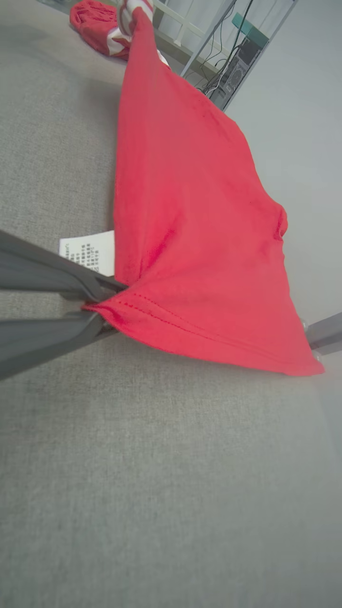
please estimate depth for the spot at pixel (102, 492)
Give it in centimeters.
11.5

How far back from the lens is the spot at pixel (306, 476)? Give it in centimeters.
19.5

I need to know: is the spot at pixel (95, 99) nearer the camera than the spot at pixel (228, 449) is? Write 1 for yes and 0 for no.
0

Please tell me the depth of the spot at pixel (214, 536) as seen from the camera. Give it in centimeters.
13.3

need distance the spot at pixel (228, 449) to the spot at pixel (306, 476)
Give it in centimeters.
9.4

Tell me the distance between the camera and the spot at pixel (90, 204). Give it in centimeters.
20.6

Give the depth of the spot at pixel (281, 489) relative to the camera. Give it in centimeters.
17.5

